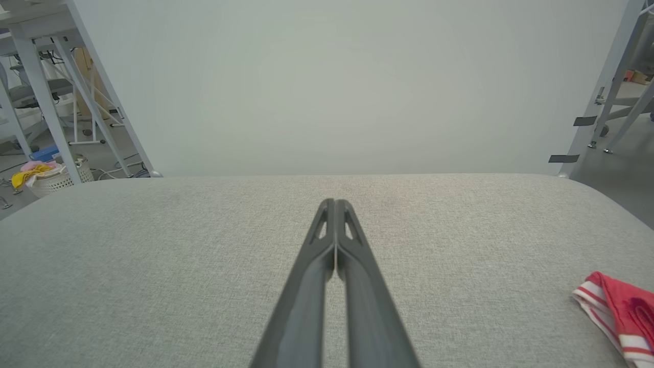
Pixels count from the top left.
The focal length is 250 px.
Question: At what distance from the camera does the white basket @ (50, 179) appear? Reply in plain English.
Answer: The white basket @ (50, 179) sits about 1156 millimetres away.

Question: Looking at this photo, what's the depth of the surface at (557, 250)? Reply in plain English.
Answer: Approximately 263 millimetres.

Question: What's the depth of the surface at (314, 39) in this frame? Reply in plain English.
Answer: The camera is 534 millimetres from the surface at (314, 39).

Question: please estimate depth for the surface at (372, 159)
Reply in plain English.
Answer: It's about 663 millimetres away.

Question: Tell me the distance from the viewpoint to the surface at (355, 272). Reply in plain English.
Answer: Maybe 72 millimetres.

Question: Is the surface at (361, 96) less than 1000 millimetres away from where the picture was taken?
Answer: Yes

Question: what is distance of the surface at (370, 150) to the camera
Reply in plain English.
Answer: It's roughly 650 millimetres from the lens.

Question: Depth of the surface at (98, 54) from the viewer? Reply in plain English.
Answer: I'd say 629 millimetres.

